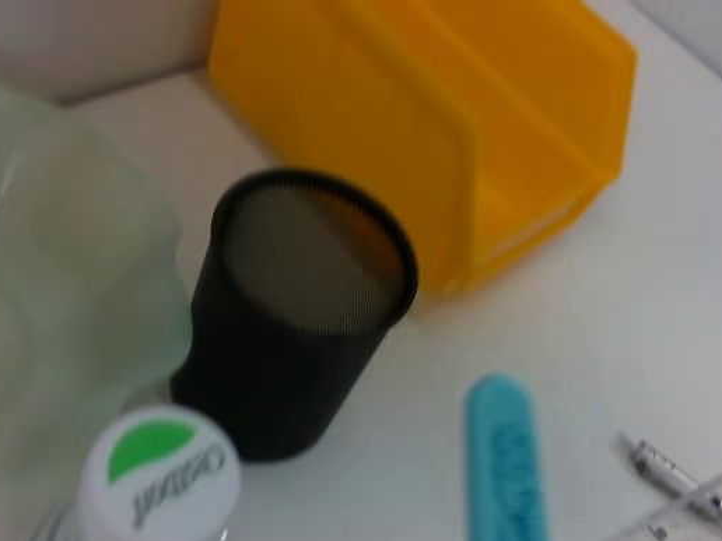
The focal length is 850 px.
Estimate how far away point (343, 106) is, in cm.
43.4
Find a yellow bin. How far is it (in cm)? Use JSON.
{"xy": [385, 91], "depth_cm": 40.6}
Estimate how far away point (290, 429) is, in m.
0.364
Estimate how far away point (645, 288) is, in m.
0.538
